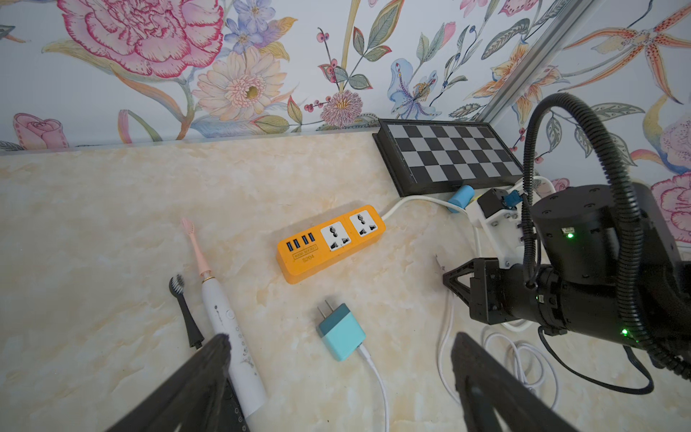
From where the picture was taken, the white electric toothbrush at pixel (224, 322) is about 10.0 in away.
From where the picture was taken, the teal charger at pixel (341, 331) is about 10.7 in away.
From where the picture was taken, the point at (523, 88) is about 24.7 in away.
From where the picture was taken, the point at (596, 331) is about 7.4 in away.
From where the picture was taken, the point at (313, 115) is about 18.8 in away.
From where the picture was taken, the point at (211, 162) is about 14.7 in away.
